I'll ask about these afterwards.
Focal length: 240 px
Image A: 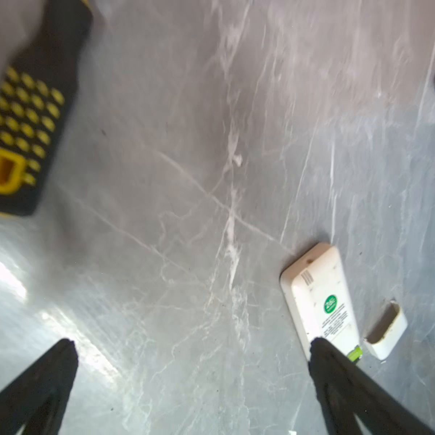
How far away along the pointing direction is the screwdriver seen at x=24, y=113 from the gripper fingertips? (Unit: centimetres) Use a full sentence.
Counting only the direction the gripper points, the screwdriver seen at x=24, y=113 is ahead of the jaw tips by 4.0 centimetres.

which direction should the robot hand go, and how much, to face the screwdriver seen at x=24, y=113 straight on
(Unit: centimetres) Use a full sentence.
The end effector points straight at the screwdriver seen at x=24, y=113 after shifting 6.4 centimetres to the left and 7.8 centimetres up.

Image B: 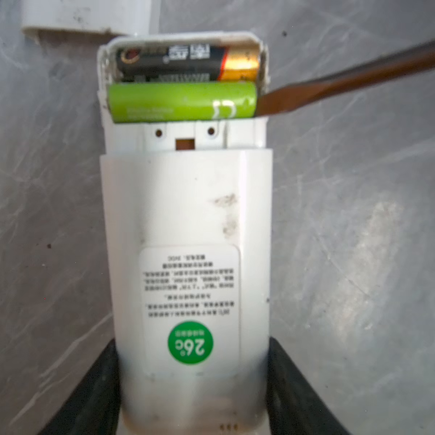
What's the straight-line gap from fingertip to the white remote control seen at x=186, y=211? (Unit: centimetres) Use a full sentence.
From the fingertips, the distance to the white remote control seen at x=186, y=211 comes to 5.6 centimetres.

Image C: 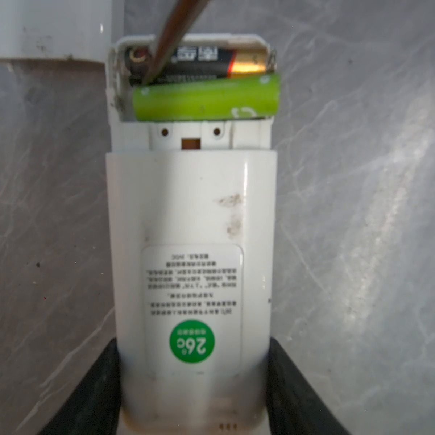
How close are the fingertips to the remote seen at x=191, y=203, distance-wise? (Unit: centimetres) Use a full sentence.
The distance separating the remote seen at x=191, y=203 from the fingertips is 5.7 centimetres.

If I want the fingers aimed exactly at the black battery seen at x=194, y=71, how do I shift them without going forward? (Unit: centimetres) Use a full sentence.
Lining the jaws up with the black battery seen at x=194, y=71 requires a translation of 0.1 centimetres to the right and 9.0 centimetres up.

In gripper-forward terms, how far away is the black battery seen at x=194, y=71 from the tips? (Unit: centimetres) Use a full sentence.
The forward offset of the black battery seen at x=194, y=71 from the gripper's fingertips along the tool axis is 2.1 centimetres.

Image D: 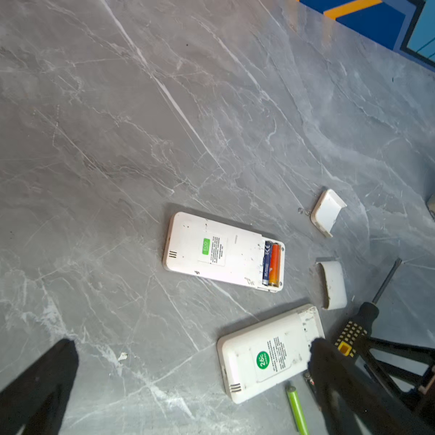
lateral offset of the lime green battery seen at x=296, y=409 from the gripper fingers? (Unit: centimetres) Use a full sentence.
In the left-right direction, the lime green battery seen at x=296, y=409 is displaced from the claw by 10.8 centimetres to the right.

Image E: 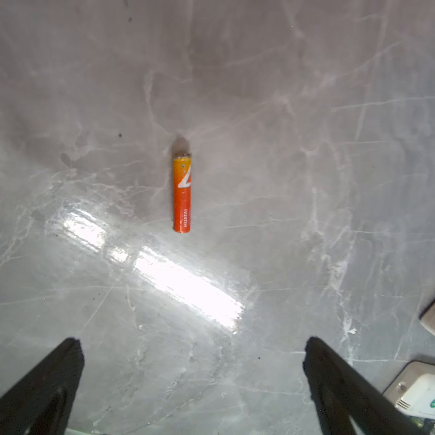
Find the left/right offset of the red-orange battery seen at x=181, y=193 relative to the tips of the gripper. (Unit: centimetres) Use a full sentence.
Centering the tool tip on the red-orange battery seen at x=181, y=193 calls for a sideways translation of 0.6 centimetres to the left.

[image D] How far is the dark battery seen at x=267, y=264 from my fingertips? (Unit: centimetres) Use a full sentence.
From the end effector fingertips to the dark battery seen at x=267, y=264 it is 19.4 centimetres.

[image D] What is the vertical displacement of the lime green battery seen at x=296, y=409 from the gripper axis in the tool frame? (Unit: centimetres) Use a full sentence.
Looking through the wrist camera, the vertical separation between the gripper's forward line and the lime green battery seen at x=296, y=409 is 19.6 centimetres down.

